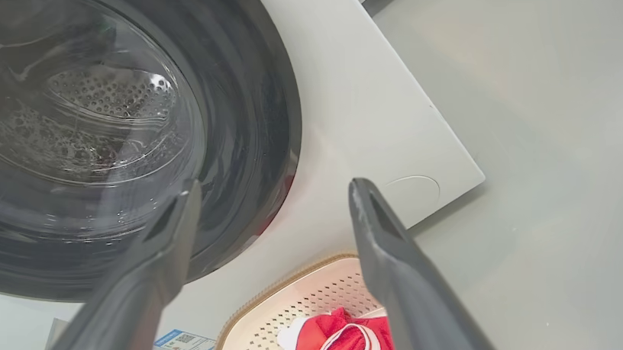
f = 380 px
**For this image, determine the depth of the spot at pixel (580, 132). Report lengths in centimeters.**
54.5 centimeters

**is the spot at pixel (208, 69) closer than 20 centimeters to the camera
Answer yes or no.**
No

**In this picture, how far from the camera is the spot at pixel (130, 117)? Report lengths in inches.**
16.8 inches

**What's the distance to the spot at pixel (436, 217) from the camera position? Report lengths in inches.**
24.4 inches

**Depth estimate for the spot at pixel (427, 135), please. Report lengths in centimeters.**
49.1 centimeters

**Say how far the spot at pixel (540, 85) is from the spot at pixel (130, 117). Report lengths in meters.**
0.617 meters

